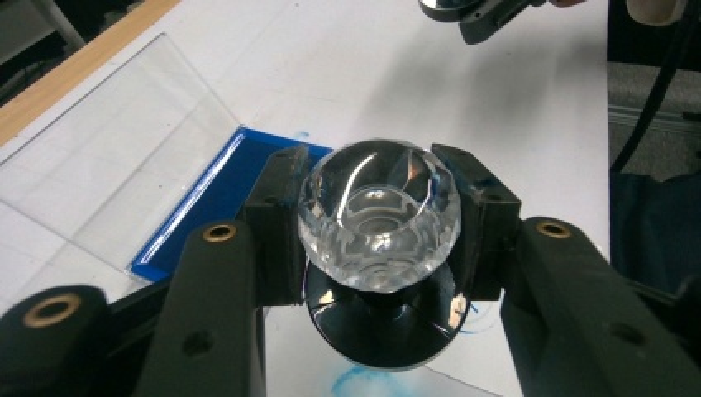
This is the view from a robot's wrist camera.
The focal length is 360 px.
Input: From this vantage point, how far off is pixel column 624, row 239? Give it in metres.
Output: 0.273 meters
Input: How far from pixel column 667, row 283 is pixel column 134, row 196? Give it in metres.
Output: 0.392 meters
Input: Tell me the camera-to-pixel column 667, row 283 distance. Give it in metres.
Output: 0.245 meters
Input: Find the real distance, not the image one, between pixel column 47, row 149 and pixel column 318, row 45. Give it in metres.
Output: 0.263 meters
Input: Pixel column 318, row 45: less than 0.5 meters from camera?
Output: Yes
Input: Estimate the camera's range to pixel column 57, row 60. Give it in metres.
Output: 1.580 meters
